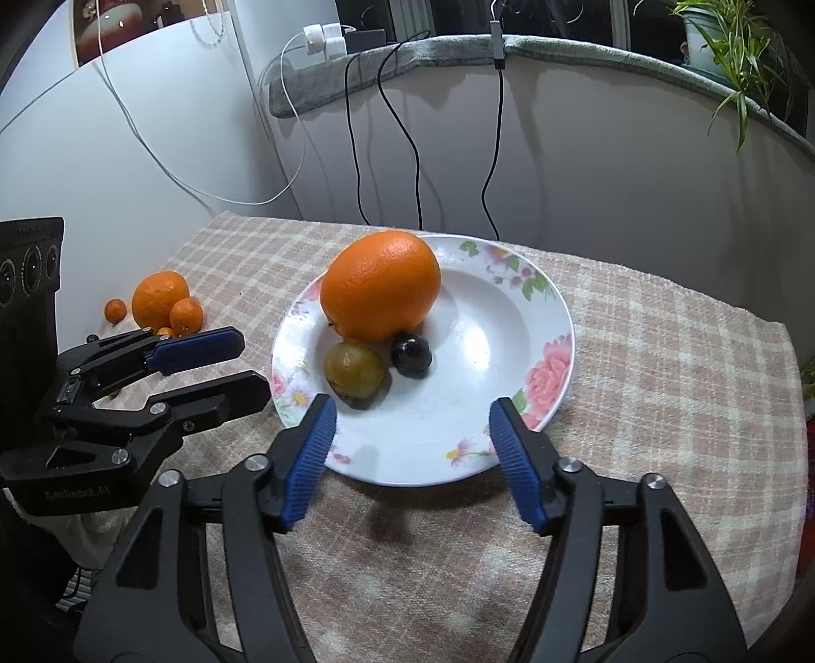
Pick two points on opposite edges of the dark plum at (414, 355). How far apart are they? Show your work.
True size ≈ 2.4 cm
Endpoints: (390, 352), (432, 358)
Size in the image = sqrt((432 - 390)^2 + (358 - 352)^2) = 42 px
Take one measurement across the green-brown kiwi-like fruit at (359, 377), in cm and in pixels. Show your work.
True size ≈ 3.8 cm
Endpoints: (330, 347), (377, 395)
Size in the image = sqrt((377 - 330)^2 + (395 - 347)^2) = 67 px
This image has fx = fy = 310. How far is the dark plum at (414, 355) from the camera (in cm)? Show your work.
Depth = focal length * true size / size in the image = 310 * 2.4 / 42 = 17.7 cm
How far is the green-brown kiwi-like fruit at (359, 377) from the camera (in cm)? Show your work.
Depth = focal length * true size / size in the image = 310 * 3.8 / 67 = 17.6 cm
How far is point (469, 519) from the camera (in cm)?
13.0
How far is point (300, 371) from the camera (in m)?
0.177
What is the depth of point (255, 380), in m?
0.115
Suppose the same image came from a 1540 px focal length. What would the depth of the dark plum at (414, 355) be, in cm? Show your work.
Depth = focal length * true size / size in the image = 1540 * 2.4 / 42 = 88.0 cm
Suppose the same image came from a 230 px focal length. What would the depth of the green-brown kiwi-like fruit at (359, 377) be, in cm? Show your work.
Depth = focal length * true size / size in the image = 230 * 3.8 / 67 = 13.0 cm
